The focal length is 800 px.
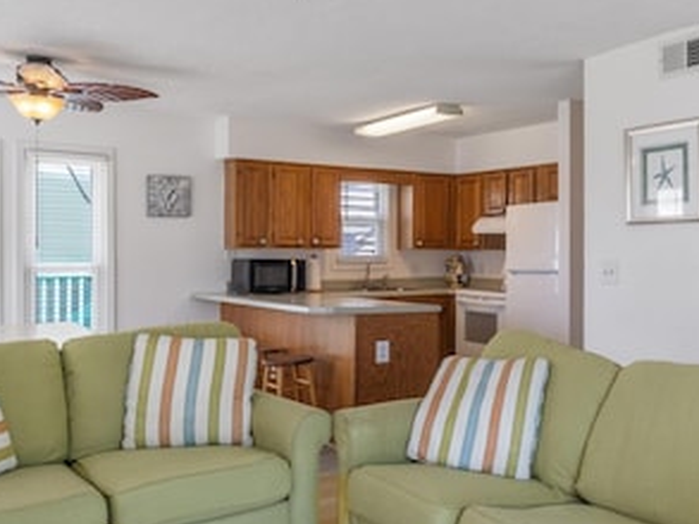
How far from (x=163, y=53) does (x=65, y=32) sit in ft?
1.88

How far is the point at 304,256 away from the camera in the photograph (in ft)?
24.5

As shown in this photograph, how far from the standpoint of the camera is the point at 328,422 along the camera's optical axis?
303cm

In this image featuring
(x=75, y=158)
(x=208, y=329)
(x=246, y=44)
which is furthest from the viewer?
(x=75, y=158)

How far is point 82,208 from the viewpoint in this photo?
6.59m

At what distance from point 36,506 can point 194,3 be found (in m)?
2.31

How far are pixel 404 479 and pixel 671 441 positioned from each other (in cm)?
89

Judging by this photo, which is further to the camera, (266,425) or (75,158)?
(75,158)

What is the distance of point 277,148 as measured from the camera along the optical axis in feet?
23.1

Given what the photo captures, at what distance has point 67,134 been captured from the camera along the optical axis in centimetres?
644

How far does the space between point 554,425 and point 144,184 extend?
4.83 metres

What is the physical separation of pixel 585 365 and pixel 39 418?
6.49 feet

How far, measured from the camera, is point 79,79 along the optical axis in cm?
548

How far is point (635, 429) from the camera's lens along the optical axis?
7.80 ft

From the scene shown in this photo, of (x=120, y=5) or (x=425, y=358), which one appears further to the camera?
(x=425, y=358)

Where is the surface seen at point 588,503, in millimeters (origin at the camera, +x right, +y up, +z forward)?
(768, -781, 2461)

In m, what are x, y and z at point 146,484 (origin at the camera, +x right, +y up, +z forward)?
(-0.63, -0.72, 2.69)

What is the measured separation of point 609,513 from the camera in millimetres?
2302

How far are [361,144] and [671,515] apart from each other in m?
5.63

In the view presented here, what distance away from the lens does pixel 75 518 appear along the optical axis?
8.48ft

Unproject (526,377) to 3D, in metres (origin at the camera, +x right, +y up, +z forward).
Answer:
(0.63, -0.42, 2.78)

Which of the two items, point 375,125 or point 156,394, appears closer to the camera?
point 156,394

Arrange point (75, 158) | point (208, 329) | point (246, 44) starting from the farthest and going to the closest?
1. point (75, 158)
2. point (246, 44)
3. point (208, 329)
